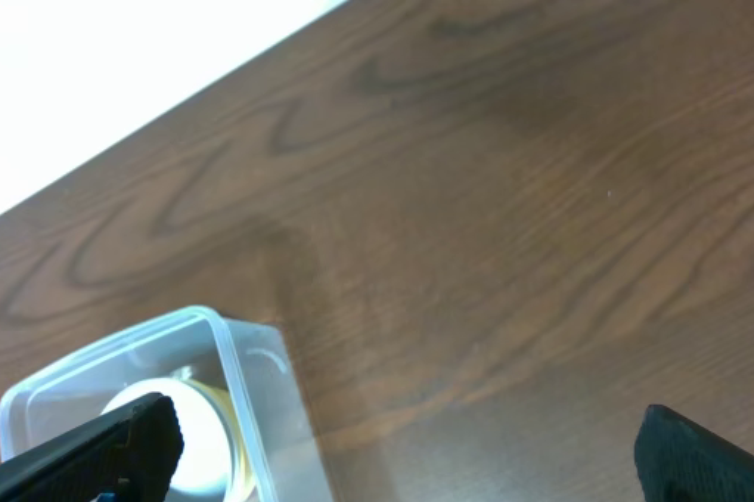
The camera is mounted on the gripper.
- How much further along its pointing direction must the tool tip go to reach the level of the container located at x=196, y=346?
[a] 23 cm
[b] 64 cm
[c] 109 cm
[d] 38 cm
- [a]
- Would you need to slide right to line up with the container located at x=196, y=346?
[a] No
[b] Yes
- [a]
